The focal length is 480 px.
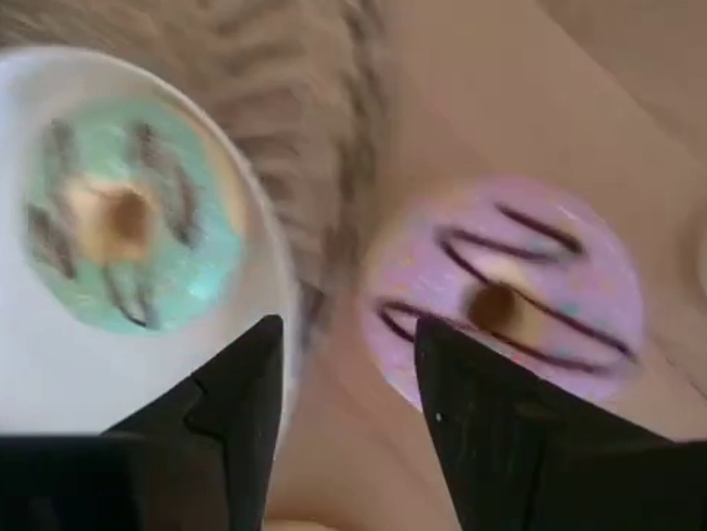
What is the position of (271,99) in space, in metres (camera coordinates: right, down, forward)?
(-0.030, -0.061, 0.174)

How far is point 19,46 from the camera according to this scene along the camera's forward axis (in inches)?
7.41

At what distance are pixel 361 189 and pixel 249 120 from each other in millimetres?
50

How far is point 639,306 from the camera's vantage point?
0.165 metres

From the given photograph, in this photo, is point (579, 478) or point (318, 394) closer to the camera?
point (579, 478)

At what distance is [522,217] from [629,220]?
33 mm

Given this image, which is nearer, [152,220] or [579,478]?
[579,478]

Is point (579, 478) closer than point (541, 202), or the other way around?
point (579, 478)

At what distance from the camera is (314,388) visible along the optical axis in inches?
7.29

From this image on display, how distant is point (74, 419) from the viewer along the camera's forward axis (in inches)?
7.81

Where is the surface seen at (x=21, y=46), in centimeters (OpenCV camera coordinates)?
(-14.1, -9.3, 18.8)

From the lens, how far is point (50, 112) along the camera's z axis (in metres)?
0.179

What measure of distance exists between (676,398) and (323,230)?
0.130 metres

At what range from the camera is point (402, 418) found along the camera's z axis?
18.0cm

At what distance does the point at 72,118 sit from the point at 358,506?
0.570 ft

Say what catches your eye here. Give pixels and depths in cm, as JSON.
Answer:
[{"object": "pink striped donut", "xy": [503, 301], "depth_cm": 17.2}]

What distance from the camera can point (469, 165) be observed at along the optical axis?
0.170 meters

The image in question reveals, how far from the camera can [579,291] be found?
0.550 ft
